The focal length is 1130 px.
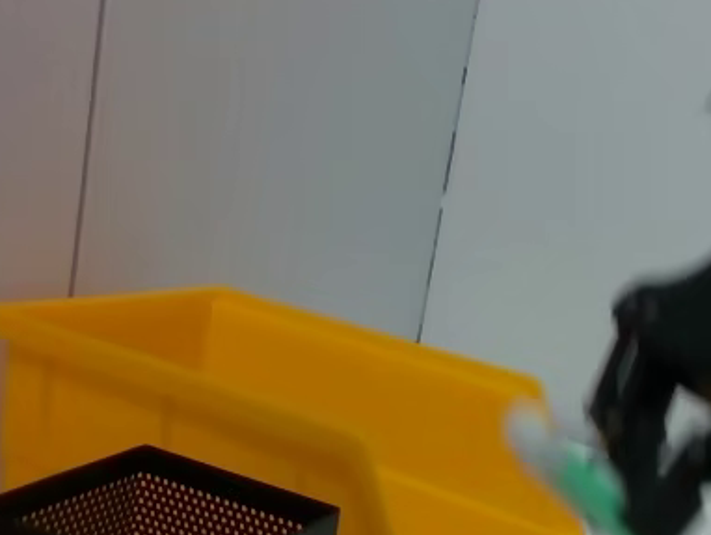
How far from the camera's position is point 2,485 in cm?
51.6

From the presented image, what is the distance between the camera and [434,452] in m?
0.49

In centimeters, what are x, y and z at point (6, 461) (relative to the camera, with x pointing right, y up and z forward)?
(-14.0, -7.8, 46.7)

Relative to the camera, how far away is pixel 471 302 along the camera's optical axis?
87.2 cm

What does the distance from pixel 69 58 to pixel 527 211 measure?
1.413ft

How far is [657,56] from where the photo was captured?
2.631 ft

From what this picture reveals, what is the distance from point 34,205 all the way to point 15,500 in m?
0.22

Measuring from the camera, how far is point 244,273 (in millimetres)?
653

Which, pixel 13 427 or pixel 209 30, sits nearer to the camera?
pixel 13 427

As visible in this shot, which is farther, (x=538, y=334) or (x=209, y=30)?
(x=538, y=334)

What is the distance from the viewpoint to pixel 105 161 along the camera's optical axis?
532 millimetres

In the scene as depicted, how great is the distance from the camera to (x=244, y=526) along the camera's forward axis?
339 millimetres

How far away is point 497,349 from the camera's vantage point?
866mm

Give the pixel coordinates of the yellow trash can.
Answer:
(263, 424)

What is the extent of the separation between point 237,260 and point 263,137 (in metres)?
0.07

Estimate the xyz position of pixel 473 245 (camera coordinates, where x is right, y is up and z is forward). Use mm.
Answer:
(91, 17, 867)

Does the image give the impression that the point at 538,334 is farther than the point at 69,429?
Yes

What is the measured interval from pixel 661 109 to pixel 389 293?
0.23 metres
